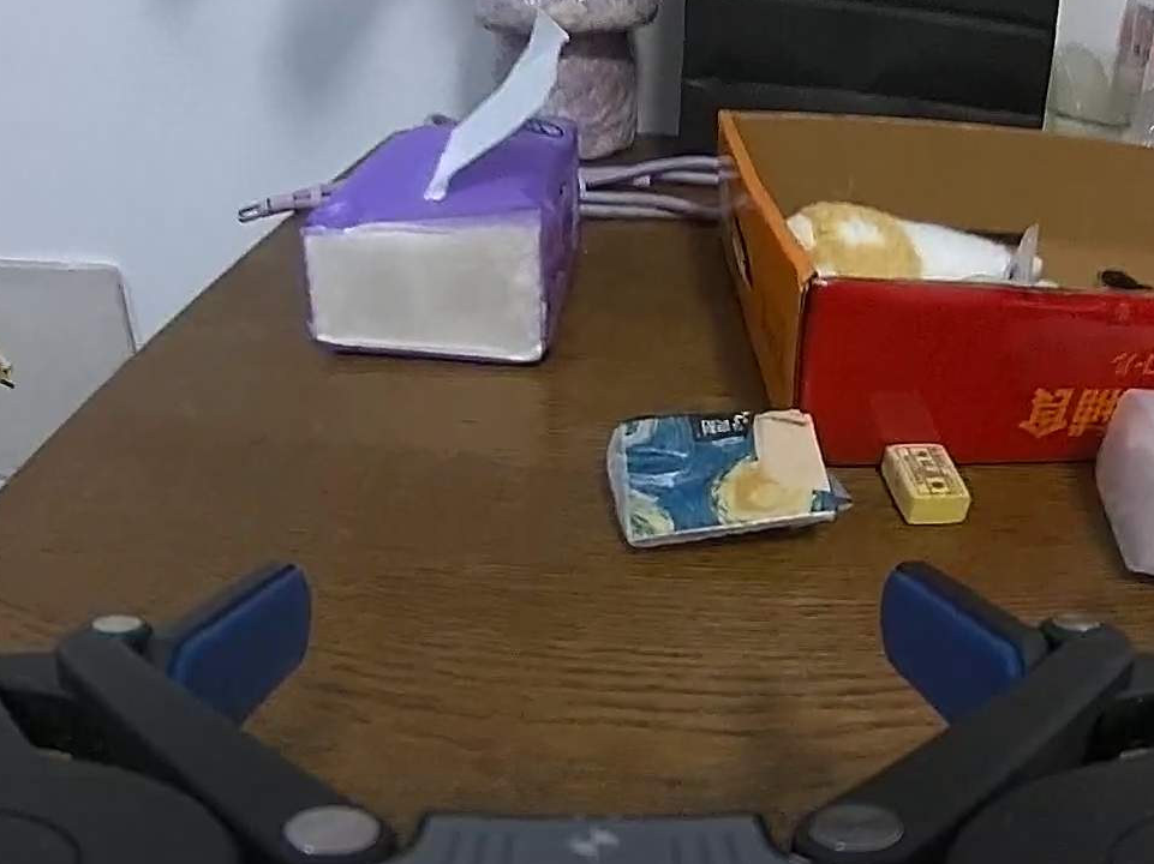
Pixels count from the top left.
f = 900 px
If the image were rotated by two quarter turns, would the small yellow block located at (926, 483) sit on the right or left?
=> Left.
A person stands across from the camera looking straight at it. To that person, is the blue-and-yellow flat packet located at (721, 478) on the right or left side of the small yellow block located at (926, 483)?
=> Right.
